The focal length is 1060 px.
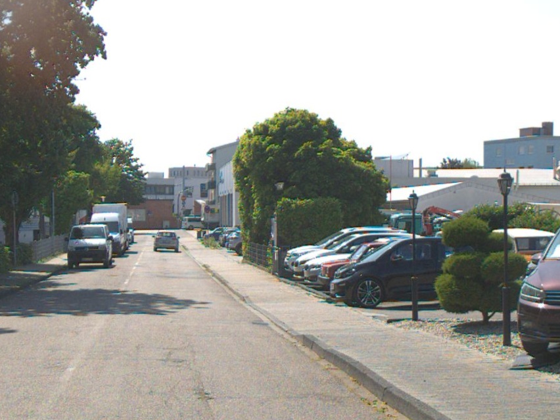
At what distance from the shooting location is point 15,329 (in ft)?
59.9

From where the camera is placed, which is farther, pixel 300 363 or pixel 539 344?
pixel 300 363

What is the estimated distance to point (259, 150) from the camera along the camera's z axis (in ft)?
141

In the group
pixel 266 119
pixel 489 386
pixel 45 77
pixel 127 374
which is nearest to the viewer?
pixel 489 386

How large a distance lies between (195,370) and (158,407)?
10.0ft

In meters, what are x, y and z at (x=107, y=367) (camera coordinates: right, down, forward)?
(-2.07, 1.80, 12.58)

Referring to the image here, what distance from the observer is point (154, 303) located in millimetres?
25641

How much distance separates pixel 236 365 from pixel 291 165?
2954 cm

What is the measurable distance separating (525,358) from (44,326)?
9.63 m

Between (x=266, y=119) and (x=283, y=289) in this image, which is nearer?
(x=283, y=289)

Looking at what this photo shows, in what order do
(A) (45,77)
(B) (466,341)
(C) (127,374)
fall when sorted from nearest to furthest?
(C) (127,374) < (B) (466,341) < (A) (45,77)

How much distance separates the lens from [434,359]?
13.3 metres

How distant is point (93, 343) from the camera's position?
1557 cm

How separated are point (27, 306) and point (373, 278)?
8232mm

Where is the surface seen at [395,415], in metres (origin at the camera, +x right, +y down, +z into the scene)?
(1.05, 1.78, 9.70)

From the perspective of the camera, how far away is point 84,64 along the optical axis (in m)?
32.8

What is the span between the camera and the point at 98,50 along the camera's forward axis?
3317cm

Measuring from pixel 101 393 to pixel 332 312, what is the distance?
12625 millimetres

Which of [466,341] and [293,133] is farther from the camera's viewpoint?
[293,133]

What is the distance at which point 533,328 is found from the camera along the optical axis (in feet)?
40.5

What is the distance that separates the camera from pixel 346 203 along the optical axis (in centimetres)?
4281

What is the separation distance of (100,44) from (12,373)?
69.3 feet

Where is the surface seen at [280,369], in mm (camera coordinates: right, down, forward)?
(7, 1845, 12849)
